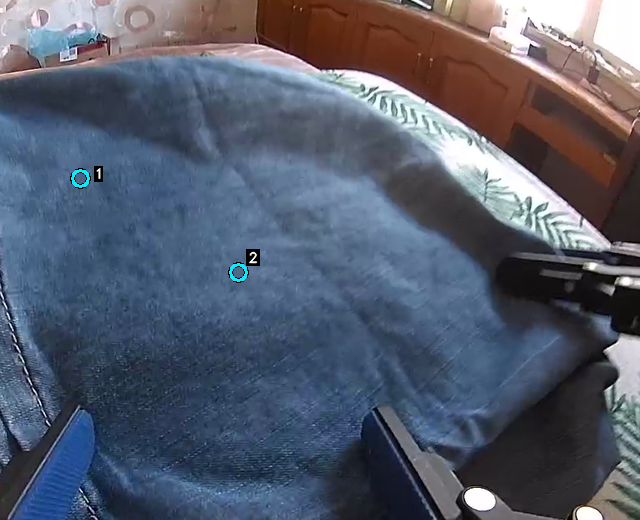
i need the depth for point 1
About 13.5 centimetres.
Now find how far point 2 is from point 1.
About 7.0 centimetres.
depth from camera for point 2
About 13.2 centimetres.
